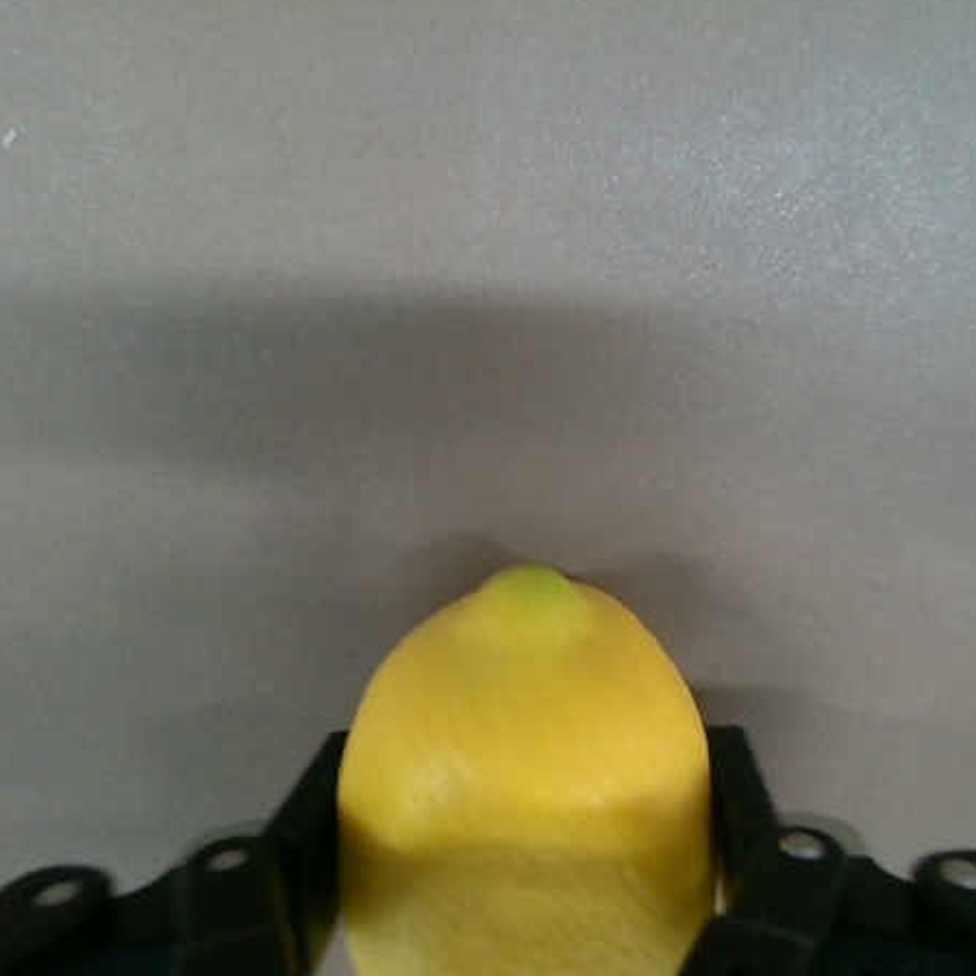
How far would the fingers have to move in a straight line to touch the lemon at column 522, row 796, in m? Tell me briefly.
The gap from the gripper tips to the lemon at column 522, row 796 is around 0.045m.
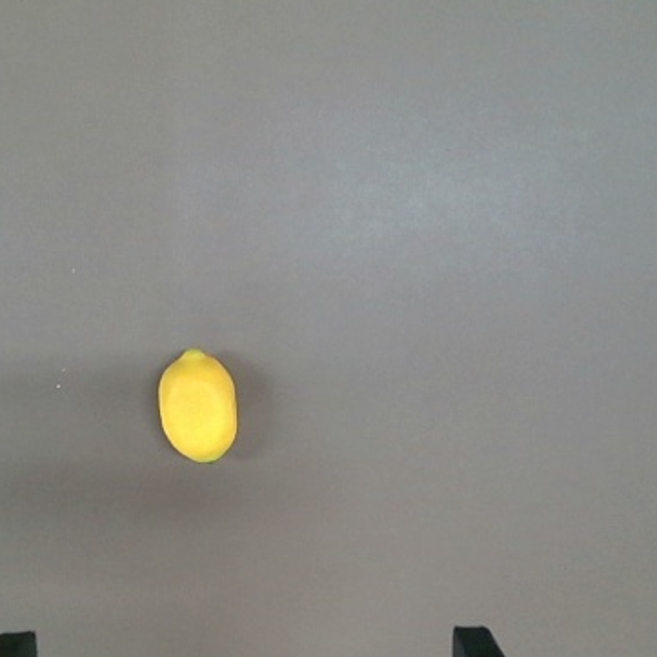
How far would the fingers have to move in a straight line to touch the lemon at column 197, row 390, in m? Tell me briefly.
The gap from the gripper tips to the lemon at column 197, row 390 is around 0.391m.
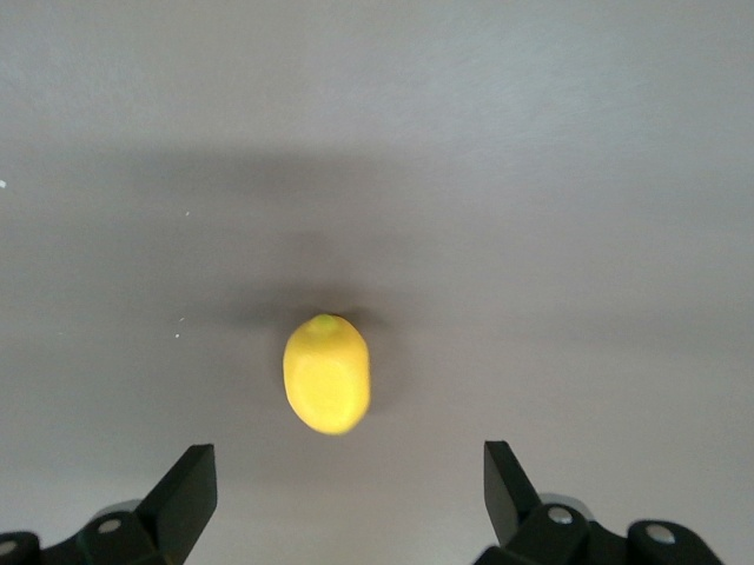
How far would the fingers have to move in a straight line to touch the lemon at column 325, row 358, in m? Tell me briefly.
The gap from the gripper tips to the lemon at column 325, row 358 is around 0.142m.
